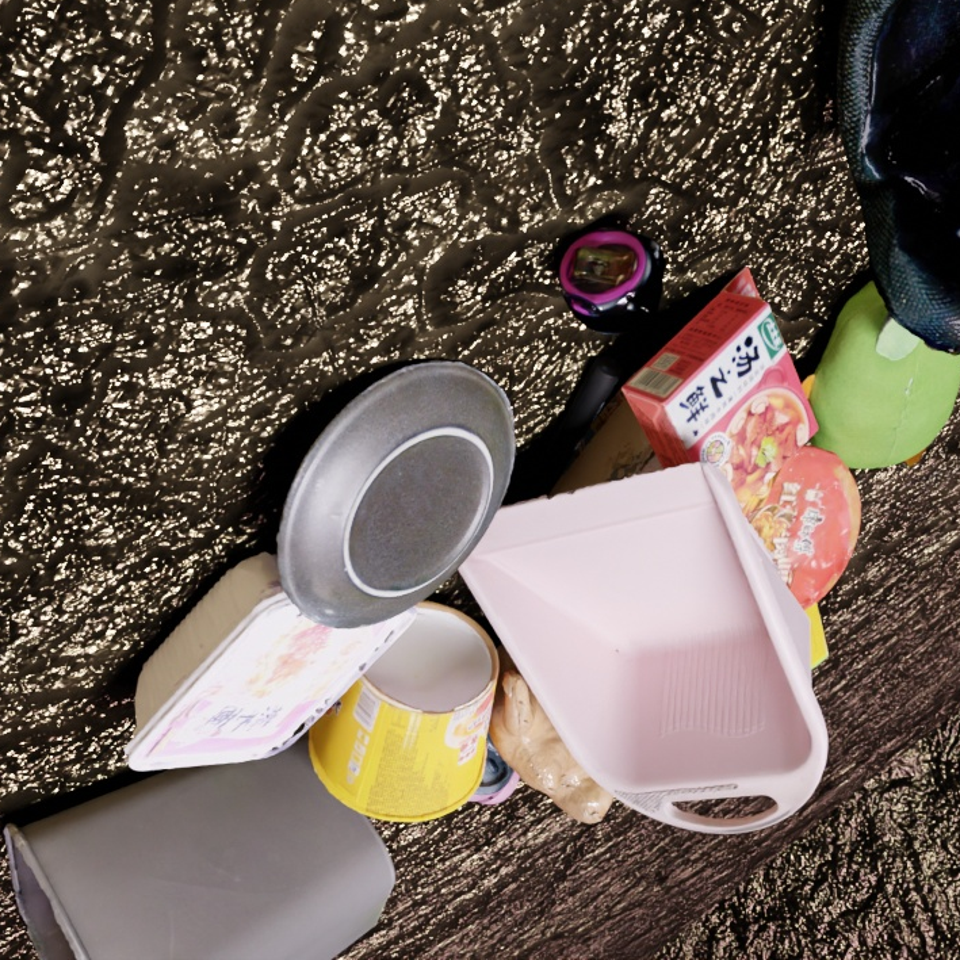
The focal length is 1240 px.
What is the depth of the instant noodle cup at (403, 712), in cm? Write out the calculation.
Edges: (488, 635), (342, 803)
Physical size across the line of sight ≈ 16.5 cm
Size in the image = √((488 − 342)² + (803 − 635)²) = 223 px
Depth = focal length × physical size ÷ size in the image = 1240 × 16.5 ÷ 223 = 91.7 cm
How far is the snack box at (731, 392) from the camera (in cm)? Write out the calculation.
Edges: (659, 461), (783, 340)
Physical size across the line of sight ≈ 11.4 cm
Size in the image = √((783 − 659)² + (461 − 340)²) = 173 px
Depth = focal length × physical size ÷ size in the image = 1240 × 11.4 ÷ 173 = 81.7 cm
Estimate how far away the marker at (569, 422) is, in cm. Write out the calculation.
Edges: (616, 360), (518, 498)
Physical size across the line of sight ≈ 11.4 cm
Size in the image = √((616 − 518)² + (498 − 360)²) = 169 px
Depth = focal length × physical size ÷ size in the image = 1240 × 11.4 ÷ 169 = 83.6 cm
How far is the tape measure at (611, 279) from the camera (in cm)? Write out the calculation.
Edges: (557, 276), (663, 276)
Physical size across the line of sight ≈ 5.9 cm
Size in the image = 663 − 557 = 106 px
Depth = focal length × physical size ÷ size in the image = 1240 × 5.9 ÷ 106 = 69.0 cm
